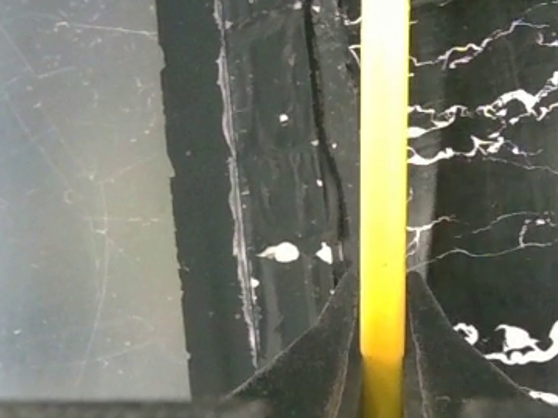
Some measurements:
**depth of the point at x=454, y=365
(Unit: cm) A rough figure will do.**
Roughly 9 cm.

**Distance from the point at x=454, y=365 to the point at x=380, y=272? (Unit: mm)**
Straight line: 16 mm.

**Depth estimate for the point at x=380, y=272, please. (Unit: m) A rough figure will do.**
Maybe 0.09 m.

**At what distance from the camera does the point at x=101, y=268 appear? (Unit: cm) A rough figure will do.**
Around 53 cm.

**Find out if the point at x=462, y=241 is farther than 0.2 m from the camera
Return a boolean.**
True

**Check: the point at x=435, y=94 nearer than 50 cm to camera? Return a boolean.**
True

